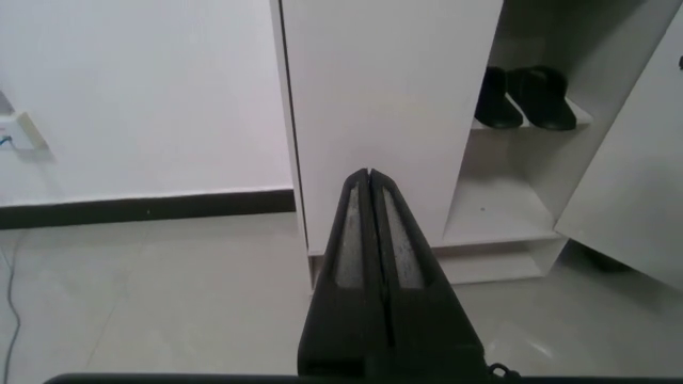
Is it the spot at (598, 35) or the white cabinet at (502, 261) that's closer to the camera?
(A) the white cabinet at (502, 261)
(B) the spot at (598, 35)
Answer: B
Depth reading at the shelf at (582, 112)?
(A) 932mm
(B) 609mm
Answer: B
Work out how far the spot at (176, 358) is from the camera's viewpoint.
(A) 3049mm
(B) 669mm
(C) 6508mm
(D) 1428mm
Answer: B
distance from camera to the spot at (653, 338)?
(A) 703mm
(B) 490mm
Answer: A
